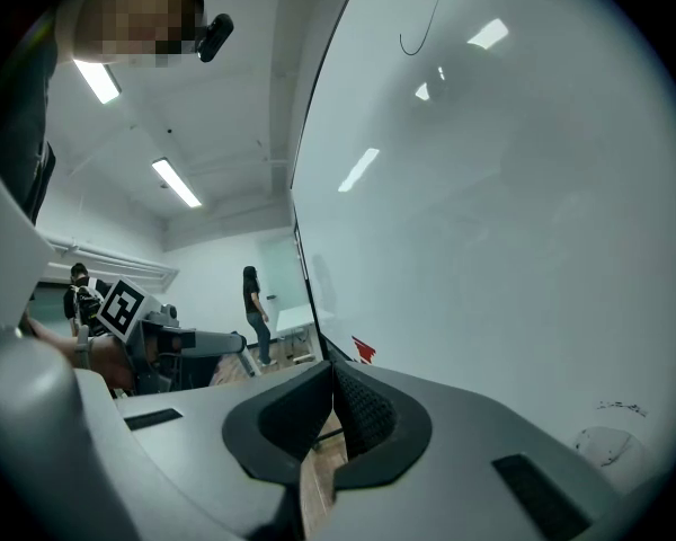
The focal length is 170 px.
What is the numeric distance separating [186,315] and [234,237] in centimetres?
202.1

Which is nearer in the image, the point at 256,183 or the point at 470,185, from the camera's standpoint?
the point at 470,185

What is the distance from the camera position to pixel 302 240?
0.929 meters

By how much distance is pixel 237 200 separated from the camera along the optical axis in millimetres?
3408

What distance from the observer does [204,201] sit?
2992mm

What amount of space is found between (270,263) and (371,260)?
357.0 centimetres

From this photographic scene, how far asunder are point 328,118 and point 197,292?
160.57 inches

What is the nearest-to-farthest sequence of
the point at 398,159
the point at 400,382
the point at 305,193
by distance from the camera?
the point at 400,382
the point at 398,159
the point at 305,193

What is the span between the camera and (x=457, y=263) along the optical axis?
0.524 feet

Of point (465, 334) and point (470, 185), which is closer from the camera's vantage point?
point (470, 185)

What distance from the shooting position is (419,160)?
6.82 inches

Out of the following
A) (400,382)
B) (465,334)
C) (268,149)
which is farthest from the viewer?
(268,149)

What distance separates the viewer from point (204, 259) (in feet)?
10.218

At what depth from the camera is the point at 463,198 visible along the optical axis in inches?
5.45

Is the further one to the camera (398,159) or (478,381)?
(398,159)

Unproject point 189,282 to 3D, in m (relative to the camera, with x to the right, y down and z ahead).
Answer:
(-3.175, 0.242, 2.974)

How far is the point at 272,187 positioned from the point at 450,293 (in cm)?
417.3

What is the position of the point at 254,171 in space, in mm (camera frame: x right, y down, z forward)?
(-1609, -1896, 2821)

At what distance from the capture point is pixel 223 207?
129.95 inches

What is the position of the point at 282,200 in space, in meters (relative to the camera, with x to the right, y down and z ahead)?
(-1.317, -1.667, 3.760)

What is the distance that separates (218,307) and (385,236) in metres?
3.992

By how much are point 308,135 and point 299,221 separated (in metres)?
0.462

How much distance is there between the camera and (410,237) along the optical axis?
0.714ft
